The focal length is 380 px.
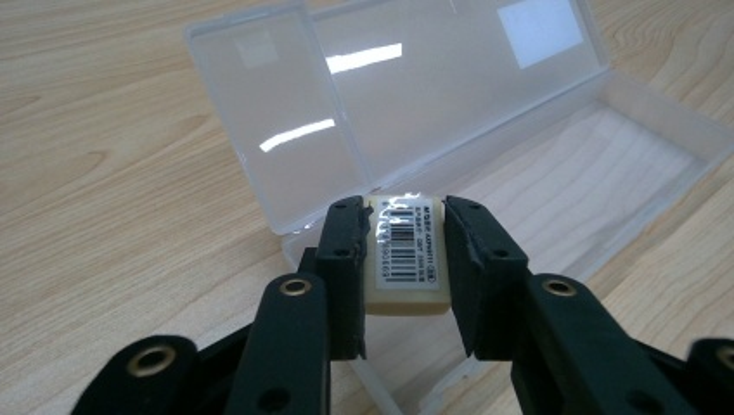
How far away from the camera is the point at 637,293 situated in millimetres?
148

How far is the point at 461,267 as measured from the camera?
0.272 ft

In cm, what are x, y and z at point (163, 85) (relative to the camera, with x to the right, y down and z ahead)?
(-11.7, -7.0, 21.4)

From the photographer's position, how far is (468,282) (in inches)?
3.12

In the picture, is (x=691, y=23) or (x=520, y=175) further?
(x=691, y=23)

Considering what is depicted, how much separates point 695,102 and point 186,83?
0.309 m

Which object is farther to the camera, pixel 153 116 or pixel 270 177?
pixel 153 116

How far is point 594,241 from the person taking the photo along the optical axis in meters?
0.162

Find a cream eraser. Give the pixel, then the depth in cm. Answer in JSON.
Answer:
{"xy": [407, 260], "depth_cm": 9.0}

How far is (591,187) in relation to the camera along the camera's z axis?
0.182 m

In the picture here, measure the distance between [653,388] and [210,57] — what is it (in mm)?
128

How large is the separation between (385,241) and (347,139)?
6.1cm

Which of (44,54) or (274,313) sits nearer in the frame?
(274,313)

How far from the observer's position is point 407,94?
155 mm

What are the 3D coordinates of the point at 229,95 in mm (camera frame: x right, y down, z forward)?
(-43, -35, 118)

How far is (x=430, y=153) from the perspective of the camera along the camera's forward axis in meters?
0.162

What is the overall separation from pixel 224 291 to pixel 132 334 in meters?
0.032

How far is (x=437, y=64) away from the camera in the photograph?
0.164 metres
